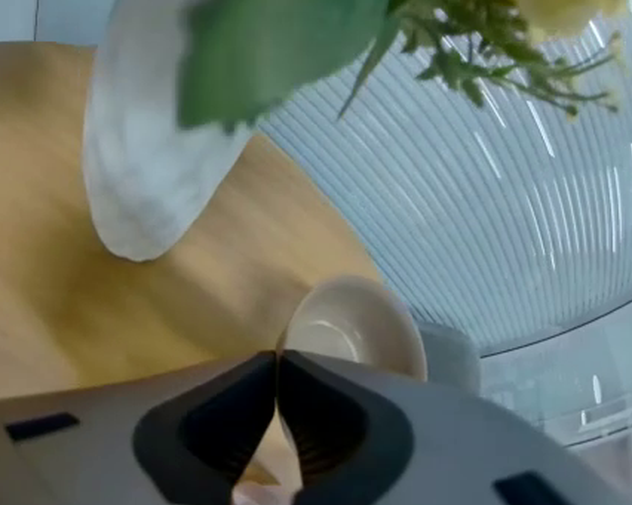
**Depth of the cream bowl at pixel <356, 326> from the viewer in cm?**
16.1

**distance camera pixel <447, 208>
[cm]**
40.8

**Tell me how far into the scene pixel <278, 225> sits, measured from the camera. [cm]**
24.4

